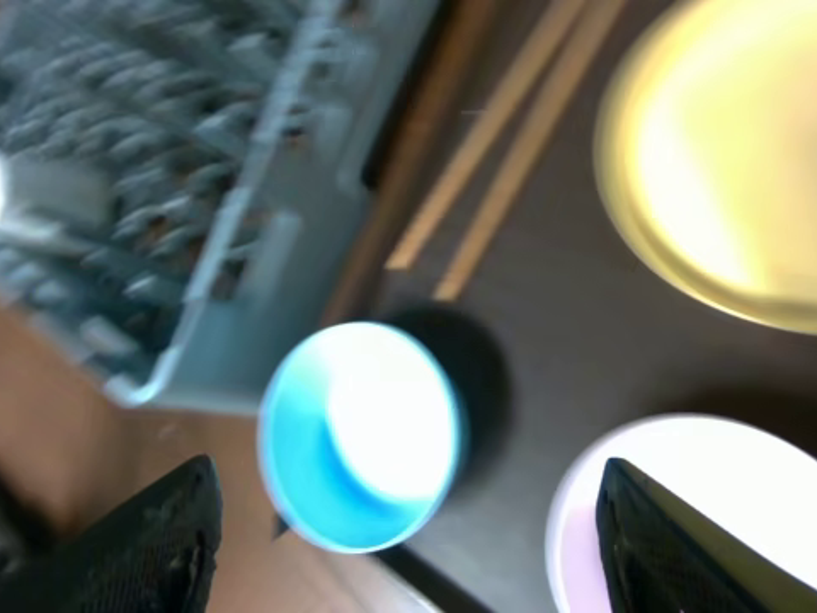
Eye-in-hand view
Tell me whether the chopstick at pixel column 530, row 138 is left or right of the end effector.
Right.
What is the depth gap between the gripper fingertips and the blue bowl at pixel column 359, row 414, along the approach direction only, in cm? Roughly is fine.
21 cm.
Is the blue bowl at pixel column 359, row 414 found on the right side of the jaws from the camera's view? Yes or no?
No.
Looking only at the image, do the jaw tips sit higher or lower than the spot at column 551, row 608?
Higher.
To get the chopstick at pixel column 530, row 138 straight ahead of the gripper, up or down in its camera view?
Up.
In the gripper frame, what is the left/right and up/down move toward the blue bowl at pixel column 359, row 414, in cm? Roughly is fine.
3 cm to the left, 13 cm down.
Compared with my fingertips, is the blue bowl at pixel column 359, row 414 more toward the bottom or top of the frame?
Top.
